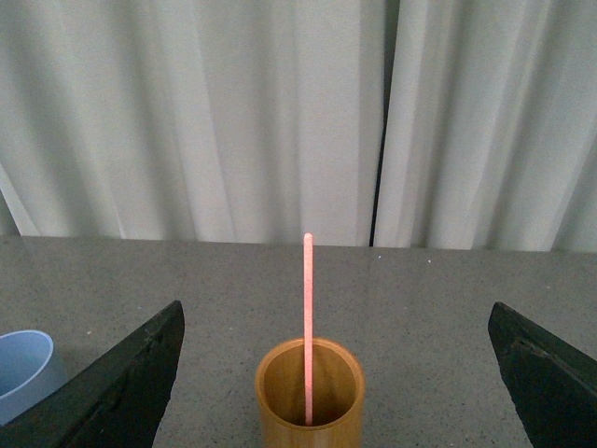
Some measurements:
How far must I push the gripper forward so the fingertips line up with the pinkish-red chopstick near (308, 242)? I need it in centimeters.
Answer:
16.8 centimeters
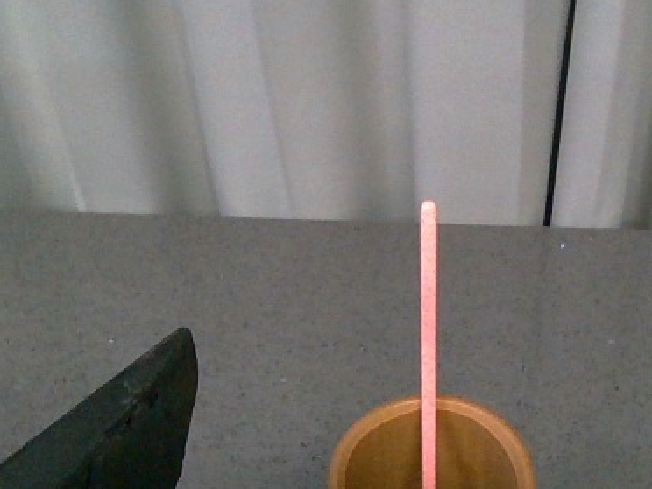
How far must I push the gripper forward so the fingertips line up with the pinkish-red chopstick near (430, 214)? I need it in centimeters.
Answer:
17.3 centimeters
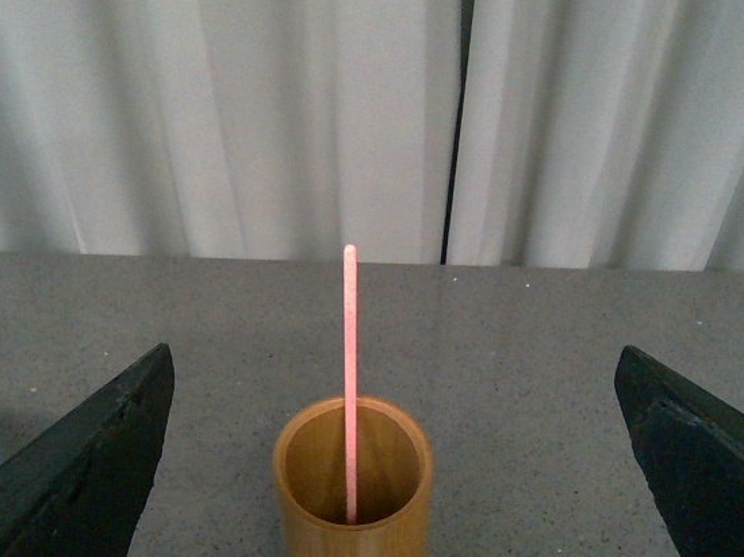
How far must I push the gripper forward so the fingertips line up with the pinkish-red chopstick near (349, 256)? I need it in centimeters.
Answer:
16.7 centimeters
